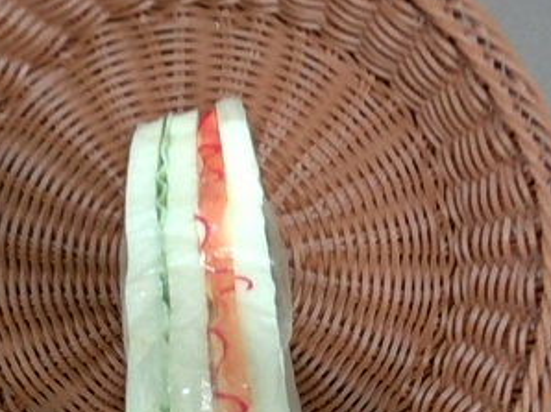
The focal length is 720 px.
lens-to-point at (8, 359) distance: 31 centimeters
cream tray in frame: 0
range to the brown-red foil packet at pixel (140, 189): not in frame
depth reading for the reddish-brown woven basket at pixel (420, 128): 31 centimeters
